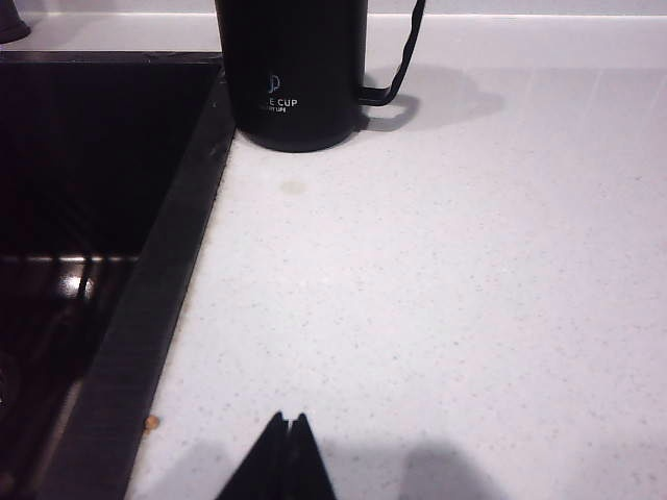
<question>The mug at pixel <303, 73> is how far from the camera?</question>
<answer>24.4cm</answer>
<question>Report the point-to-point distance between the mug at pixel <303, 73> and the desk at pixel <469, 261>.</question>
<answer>12.7cm</answer>
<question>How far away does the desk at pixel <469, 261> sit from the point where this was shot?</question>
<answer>21.6cm</answer>
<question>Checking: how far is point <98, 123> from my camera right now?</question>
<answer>40.1cm</answer>
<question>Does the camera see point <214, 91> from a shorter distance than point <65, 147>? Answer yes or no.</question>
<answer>yes</answer>
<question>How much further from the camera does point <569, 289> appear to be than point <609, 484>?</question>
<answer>6.1cm</answer>
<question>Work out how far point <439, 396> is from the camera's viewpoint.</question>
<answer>16.5cm</answer>
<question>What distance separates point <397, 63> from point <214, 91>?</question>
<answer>15.5cm</answer>
